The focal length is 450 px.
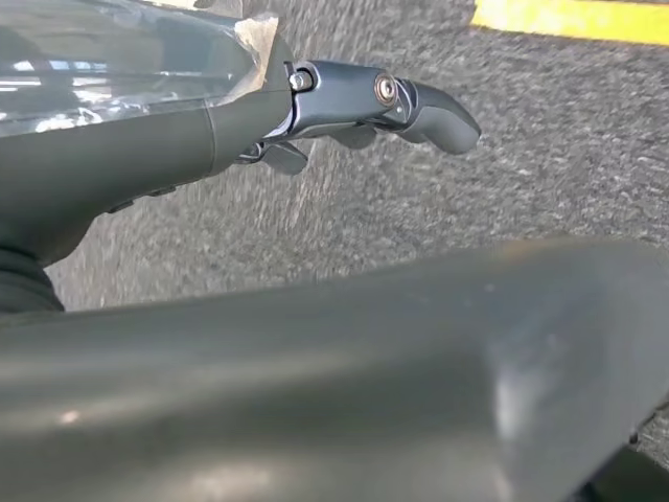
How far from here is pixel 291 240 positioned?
2.056 ft

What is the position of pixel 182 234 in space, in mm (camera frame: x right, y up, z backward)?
(-244, 26, -742)

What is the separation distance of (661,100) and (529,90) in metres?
0.122

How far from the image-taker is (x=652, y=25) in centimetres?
40.5

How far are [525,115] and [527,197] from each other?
3.43 inches

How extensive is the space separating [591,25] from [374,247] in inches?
12.87

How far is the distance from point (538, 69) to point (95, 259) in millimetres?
800

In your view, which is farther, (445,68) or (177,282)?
(177,282)

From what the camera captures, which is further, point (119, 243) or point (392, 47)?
point (119, 243)

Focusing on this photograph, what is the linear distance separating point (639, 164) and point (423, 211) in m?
0.221

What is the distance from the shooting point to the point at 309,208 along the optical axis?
0.611 metres

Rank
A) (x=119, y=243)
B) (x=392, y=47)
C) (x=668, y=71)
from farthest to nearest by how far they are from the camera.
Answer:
(x=119, y=243) > (x=392, y=47) > (x=668, y=71)

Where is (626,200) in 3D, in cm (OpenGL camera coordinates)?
(28.2, 4.9, -41.6)

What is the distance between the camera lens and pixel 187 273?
2.406 feet

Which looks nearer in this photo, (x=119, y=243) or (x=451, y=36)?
(x=451, y=36)

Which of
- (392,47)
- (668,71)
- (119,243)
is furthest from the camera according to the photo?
(119,243)

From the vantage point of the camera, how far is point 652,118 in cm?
40.6

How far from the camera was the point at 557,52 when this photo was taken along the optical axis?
451 mm

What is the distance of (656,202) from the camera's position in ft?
1.321

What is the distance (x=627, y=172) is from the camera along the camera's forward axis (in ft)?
1.363

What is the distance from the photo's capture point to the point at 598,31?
0.429 m

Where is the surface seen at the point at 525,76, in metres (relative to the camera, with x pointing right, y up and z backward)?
(0.203, 0.186, -0.468)

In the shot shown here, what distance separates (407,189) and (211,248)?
330 millimetres
